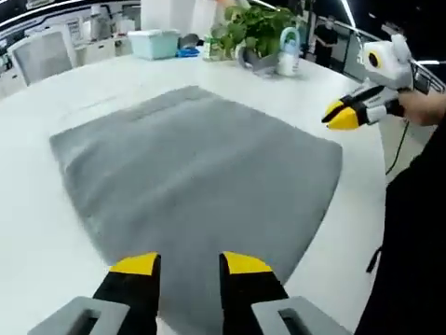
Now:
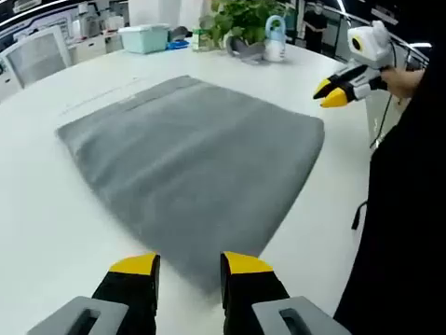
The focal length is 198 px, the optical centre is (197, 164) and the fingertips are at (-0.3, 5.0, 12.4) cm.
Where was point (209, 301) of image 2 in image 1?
out of view
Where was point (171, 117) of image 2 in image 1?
[177, 133]
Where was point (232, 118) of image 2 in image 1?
[243, 137]
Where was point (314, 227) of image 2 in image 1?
[328, 272]
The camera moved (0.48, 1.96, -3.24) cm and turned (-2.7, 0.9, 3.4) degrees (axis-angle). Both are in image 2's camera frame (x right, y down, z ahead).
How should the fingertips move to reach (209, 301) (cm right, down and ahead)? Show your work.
Same point in image 1: out of view, so can't triangulate
Depth ≈ 13.0 cm
Right of the camera ≈ 1.0 cm
Down from the camera ≈ 10.9 cm
From the fingertips = (right, down, depth) - fingertips = (1.0, 10.9, 13.0) - (-0.3, 5.0, 12.4) = (1.3, 5.9, 0.6) cm
Would the fingertips close on that exact spot? no
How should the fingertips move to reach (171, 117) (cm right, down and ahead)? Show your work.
Same point in image 1: (177, 133)
Lens distortion: small
Corrected for the turn = (177, 133) rotated by (2.7, -0.9, -3.4) degrees = (172, 125)
Shift in y = 125 - 117 = 8 px, too small to triangulate
Depth ≈ 32.1 cm
Right of the camera ≈ -4.2 cm
Down from the camera ≈ -7.8 cm
From the fingertips = (right, down, depth) - fingertips = (-4.2, -7.8, 32.1) - (-0.3, 5.0, 12.4) = (-3.9, -12.8, 19.7) cm
Would the fingertips close on that exact spot? no
